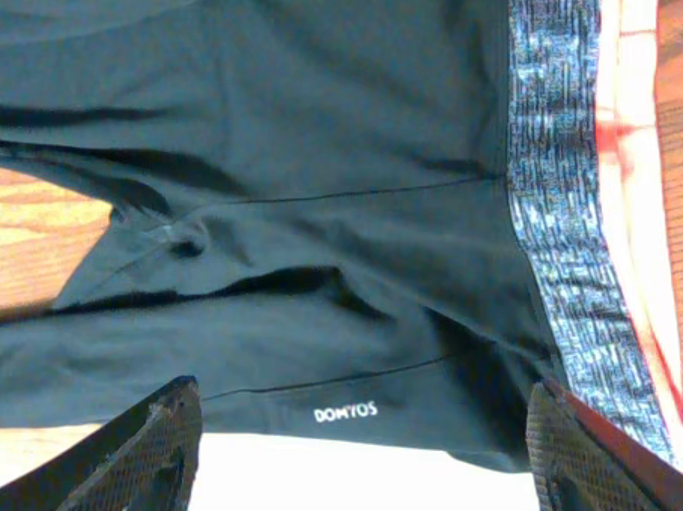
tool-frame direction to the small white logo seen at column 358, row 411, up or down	down
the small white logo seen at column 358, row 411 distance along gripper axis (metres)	0.140
